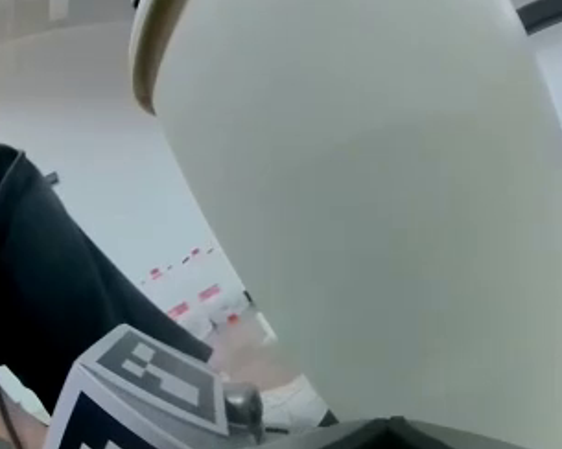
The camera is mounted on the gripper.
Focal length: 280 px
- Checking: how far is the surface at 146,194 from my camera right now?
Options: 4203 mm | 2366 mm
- 2366 mm
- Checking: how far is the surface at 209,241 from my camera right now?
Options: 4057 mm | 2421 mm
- 2421 mm
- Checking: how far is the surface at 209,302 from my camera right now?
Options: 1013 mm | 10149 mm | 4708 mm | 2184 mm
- 2184 mm
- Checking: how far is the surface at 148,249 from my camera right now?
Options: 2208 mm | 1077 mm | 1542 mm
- 2208 mm
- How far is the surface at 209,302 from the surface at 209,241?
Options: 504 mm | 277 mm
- 504 mm
